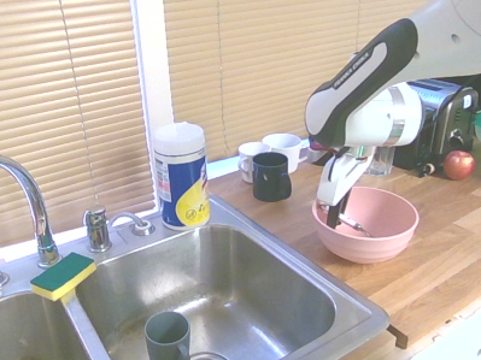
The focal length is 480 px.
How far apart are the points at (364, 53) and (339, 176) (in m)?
0.252
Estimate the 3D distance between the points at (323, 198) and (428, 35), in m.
0.360
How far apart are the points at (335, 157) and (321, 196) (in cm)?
7.7
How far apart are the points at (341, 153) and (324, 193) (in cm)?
7.4
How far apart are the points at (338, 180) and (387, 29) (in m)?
0.298
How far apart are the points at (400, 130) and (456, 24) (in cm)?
22.5
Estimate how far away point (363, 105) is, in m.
0.647
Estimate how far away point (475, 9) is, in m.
0.483
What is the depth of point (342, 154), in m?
0.820
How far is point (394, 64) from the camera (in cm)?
56.7
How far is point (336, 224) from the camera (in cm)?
93.0
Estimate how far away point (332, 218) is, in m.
0.929
